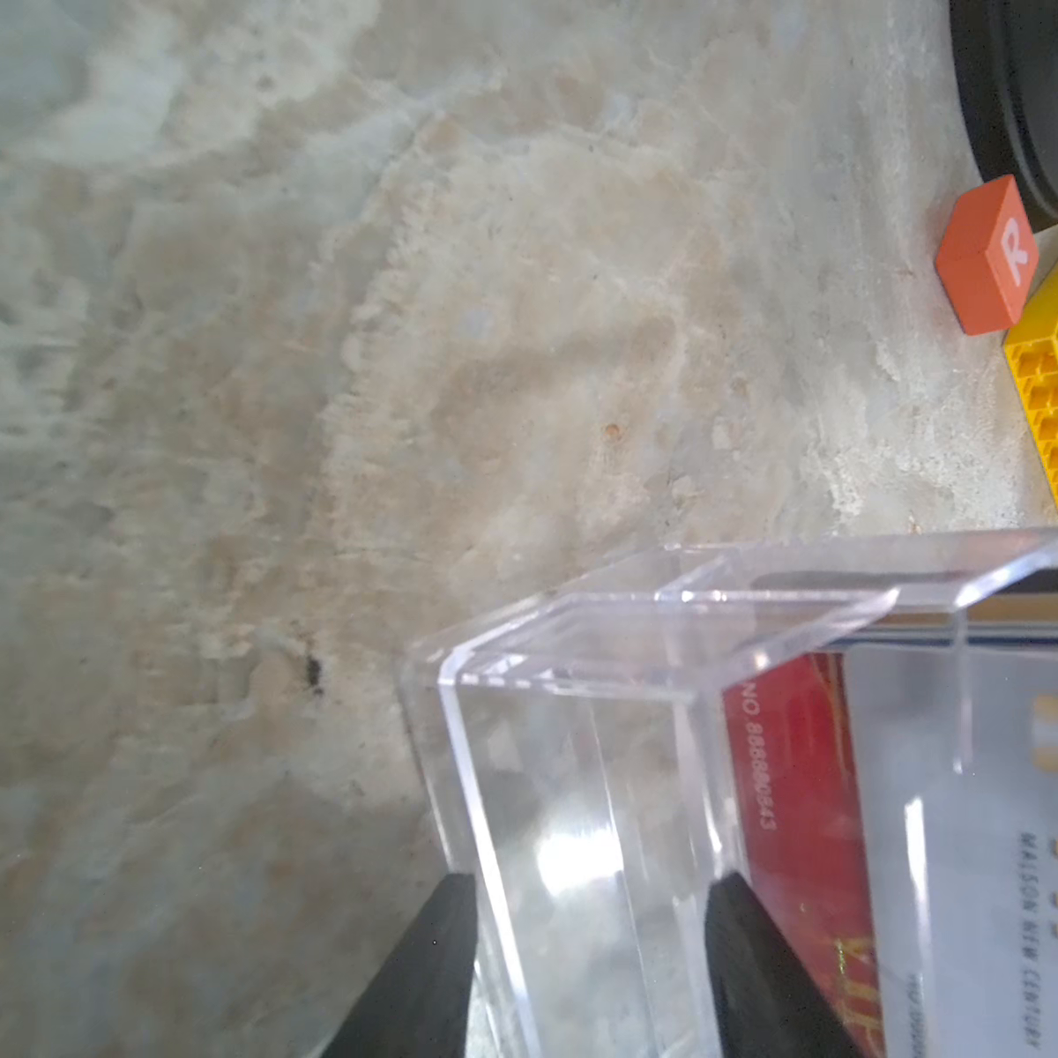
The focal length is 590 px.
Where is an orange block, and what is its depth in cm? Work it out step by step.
Position in the image: (988, 251)
Endpoints: (964, 194), (1011, 326)
Span in the image = sqrt((1011 - 964)^2 + (326 - 194)^2) = 140 px
True span ≈ 4.4 cm
Distance = focal length * true span / span in the image = 590 * 4.4 / 140 = 18.5 cm
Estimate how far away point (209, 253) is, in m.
0.075
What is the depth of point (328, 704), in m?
0.086
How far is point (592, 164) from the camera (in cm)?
11.0
